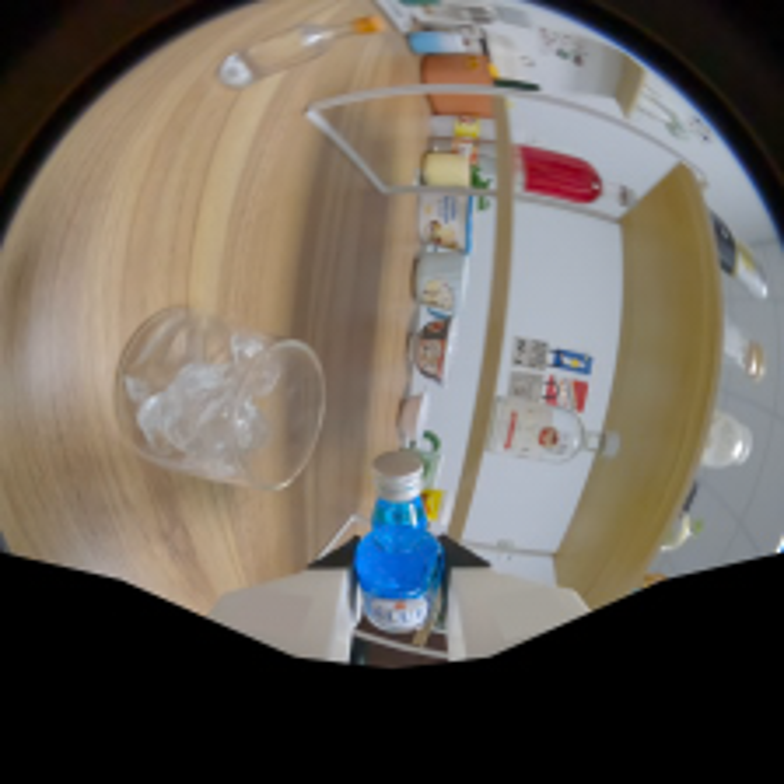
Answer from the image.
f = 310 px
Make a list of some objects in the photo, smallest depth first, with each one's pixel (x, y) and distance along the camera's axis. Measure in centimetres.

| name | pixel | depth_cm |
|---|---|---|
| clear glass with ice | [197, 393] | 9.9 |
| wooden shelf | [505, 187] | 13.4 |
| red bottle | [547, 173] | 13.9 |
| clear glass bottle | [519, 428] | 17.5 |
| white cup | [442, 278] | 52.7 |
| white cup | [411, 418] | 61.7 |

